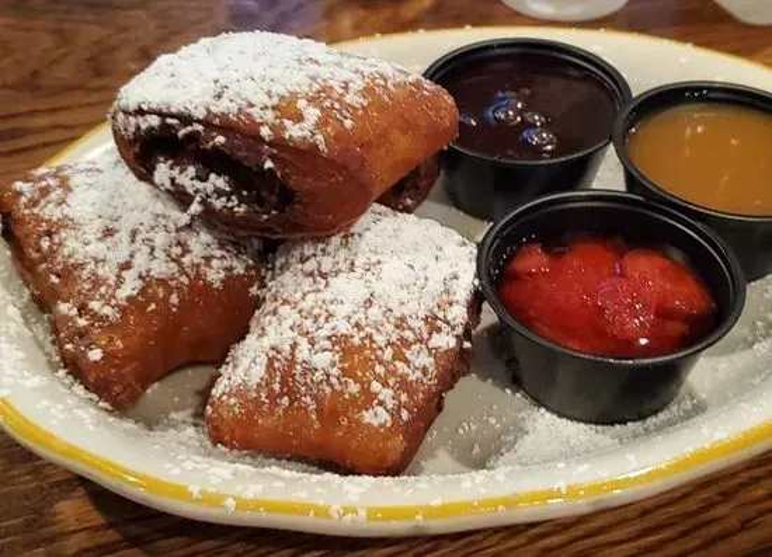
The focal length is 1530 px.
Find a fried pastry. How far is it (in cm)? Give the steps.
Location: (280, 133)
Opposite edges: (111, 122), (451, 139)
Apparent size = sqrt((451 - 111)^2 + (139 - 122)^2) = 340 px
Physical size: about 7.6 cm
Depth = focal length * physical size / apparent size = 1530 * 7.6 / 340 = 34.2 cm
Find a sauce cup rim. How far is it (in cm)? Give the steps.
Location: (649, 209)
Opposite edges: (477, 257), (744, 288)
Apparent size = sqrt((744 - 477)^2 + (288 - 257)^2) = 269 px
Physical size: about 6.4 cm
Depth = focal length * physical size / apparent size = 1530 * 6.4 / 269 = 36.4 cm
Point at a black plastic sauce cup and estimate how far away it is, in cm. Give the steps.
Location: (595, 372)
Opposite edges: (573, 417), (640, 198)
Apparent size = sqrt((640 - 573)^2 + (417 - 198)^2) = 229 px
Physical size: about 5.4 cm
Depth = focal length * physical size / apparent size = 1530 * 5.4 / 229 = 36.1 cm
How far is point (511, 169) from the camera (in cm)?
40.5
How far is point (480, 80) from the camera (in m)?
0.439
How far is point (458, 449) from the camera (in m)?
0.355
